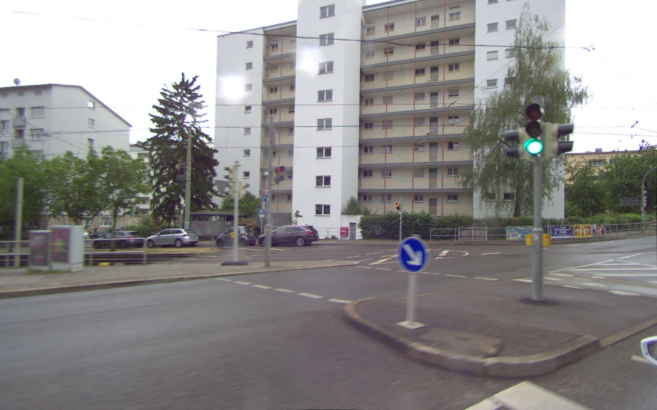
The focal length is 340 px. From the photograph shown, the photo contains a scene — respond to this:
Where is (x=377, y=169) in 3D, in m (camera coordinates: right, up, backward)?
(5.39, 4.24, -39.37)

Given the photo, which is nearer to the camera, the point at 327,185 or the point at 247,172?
the point at 327,185

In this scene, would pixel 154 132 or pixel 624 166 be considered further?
pixel 624 166

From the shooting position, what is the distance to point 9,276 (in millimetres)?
7702

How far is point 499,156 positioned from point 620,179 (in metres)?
28.3

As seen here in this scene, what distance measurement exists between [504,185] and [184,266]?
105ft

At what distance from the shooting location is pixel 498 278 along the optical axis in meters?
7.37

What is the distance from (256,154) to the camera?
43106mm

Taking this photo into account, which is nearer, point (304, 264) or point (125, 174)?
point (304, 264)

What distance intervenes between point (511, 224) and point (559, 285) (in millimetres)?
18691

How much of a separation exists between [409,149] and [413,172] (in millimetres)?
2577

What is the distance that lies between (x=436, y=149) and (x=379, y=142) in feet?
21.2

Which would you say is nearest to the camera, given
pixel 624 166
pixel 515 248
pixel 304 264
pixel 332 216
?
pixel 304 264

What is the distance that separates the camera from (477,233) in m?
23.8

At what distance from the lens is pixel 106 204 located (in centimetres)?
2119

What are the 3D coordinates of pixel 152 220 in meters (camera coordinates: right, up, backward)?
(-19.86, -1.36, -37.41)

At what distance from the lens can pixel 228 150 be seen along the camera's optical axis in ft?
146

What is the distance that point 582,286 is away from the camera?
6.66m

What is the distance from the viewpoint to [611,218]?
32.6 metres

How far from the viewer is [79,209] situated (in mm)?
22654

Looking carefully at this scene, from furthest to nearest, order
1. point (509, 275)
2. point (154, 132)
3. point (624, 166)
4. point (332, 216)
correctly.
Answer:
point (624, 166) > point (154, 132) > point (332, 216) > point (509, 275)

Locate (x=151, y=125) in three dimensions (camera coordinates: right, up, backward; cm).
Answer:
(-1805, 786, -3381)

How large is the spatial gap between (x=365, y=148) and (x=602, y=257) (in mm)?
33129
